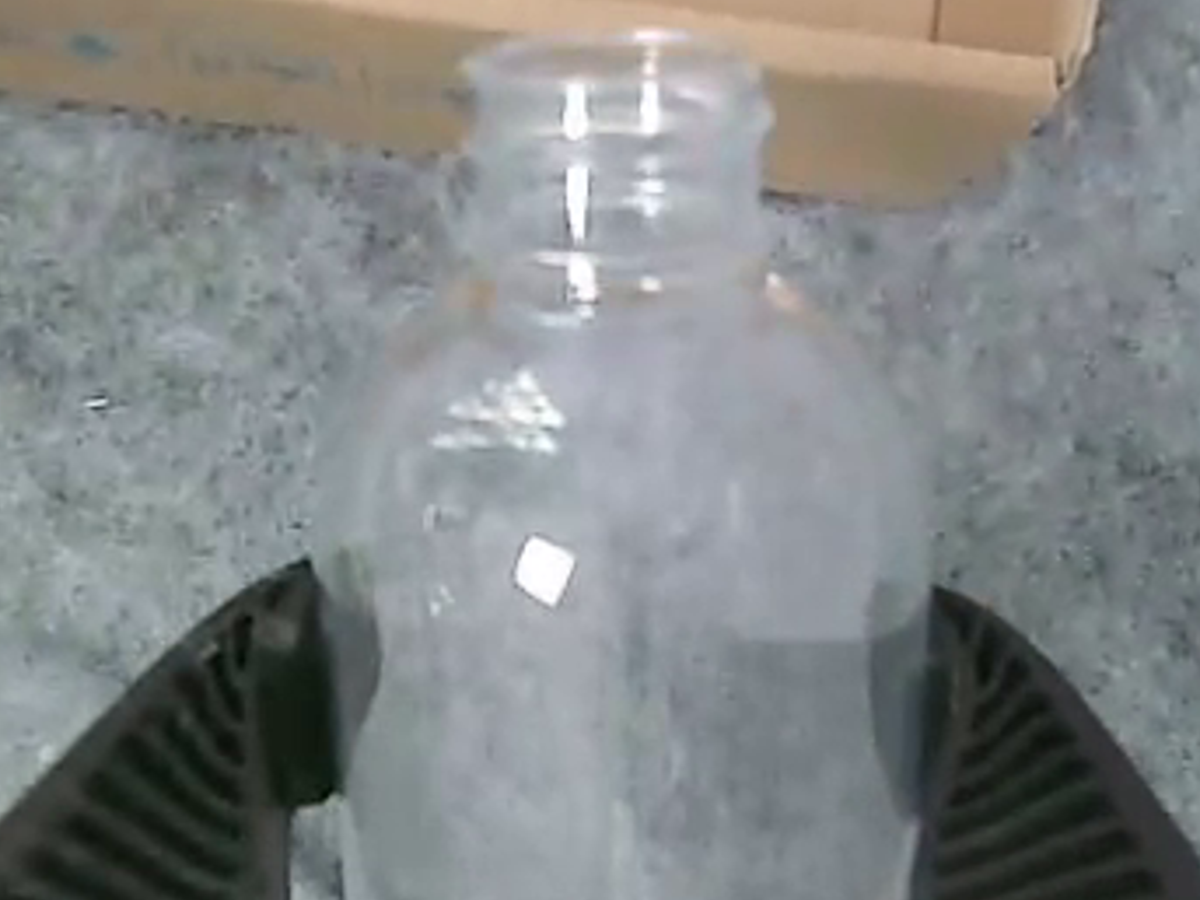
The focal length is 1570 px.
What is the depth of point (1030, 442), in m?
0.22
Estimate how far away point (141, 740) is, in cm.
10.7
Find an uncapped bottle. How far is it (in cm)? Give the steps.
Location: (617, 541)
Edges: (334, 625), (925, 625)
Apparent span = 925 − 334 = 591 px
Actual span ≈ 4.6 cm
Distance = focal length × actual span / apparent span = 1570 × 4.6 / 591 = 12.2 cm
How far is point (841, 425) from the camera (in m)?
0.12
